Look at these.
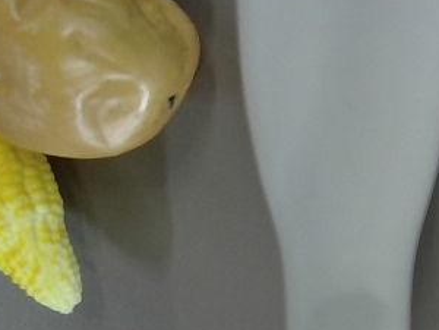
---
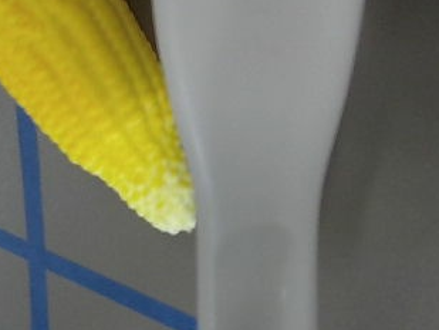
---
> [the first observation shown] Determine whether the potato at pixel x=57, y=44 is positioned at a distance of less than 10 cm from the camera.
no
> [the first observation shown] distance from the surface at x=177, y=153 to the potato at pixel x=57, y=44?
6.4 cm
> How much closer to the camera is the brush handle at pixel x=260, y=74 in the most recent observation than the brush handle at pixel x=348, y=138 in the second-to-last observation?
3.5 cm
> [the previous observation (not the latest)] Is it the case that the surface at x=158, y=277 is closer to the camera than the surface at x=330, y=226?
no
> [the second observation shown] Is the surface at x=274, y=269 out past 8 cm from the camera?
yes
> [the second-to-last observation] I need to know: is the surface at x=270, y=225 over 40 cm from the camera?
no
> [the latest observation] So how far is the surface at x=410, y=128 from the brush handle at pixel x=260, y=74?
8.0 cm
